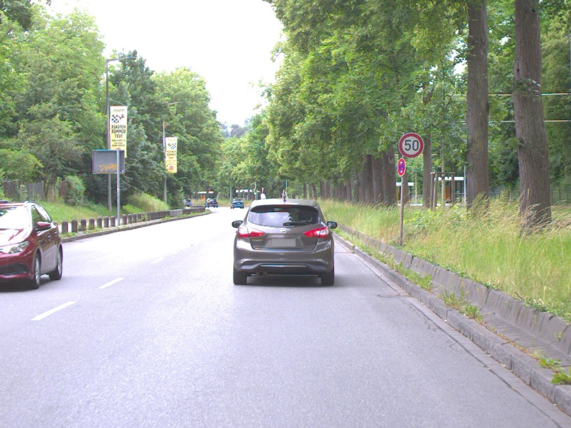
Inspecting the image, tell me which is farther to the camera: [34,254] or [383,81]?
[383,81]

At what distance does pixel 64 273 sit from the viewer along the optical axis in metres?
26.6

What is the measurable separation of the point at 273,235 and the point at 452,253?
4168 mm

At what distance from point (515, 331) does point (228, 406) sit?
504cm

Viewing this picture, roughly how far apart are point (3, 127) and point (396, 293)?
194 ft

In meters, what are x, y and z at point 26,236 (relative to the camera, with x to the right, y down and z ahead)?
(-4.35, 0.37, 22.87)

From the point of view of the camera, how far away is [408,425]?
9.27 m

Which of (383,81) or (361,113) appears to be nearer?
(383,81)

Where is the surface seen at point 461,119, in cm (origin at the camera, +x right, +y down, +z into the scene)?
(521, -278, 4041)

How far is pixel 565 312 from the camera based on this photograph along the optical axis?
530 inches

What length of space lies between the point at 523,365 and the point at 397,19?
19.7m

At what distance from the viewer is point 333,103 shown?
52317mm

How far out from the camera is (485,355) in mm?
13636

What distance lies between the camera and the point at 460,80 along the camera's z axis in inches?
1631

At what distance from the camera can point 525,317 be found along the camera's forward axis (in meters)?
14.5

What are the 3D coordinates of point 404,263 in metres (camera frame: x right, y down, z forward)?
(2.43, 1.00, 27.92)

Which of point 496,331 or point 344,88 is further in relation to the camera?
point 344,88

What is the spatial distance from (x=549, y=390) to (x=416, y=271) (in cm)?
1409

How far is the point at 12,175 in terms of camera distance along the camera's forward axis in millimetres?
65184

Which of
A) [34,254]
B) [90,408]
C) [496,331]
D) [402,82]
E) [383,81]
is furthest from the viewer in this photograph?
[402,82]

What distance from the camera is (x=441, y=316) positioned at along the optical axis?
1778 cm

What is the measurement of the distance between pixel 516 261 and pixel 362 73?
31.6 metres

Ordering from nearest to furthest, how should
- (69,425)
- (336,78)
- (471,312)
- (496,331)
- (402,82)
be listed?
(69,425)
(496,331)
(471,312)
(402,82)
(336,78)
